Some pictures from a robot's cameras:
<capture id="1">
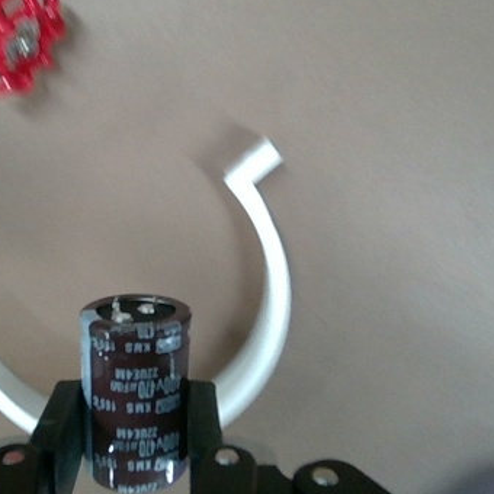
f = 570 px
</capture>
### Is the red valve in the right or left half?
left

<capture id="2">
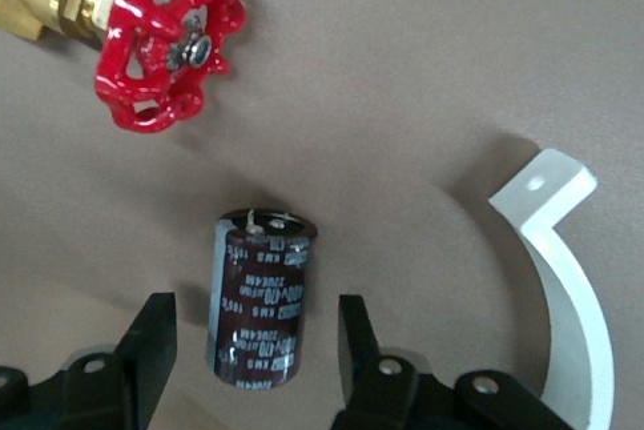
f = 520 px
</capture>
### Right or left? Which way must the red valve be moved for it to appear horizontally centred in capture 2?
right

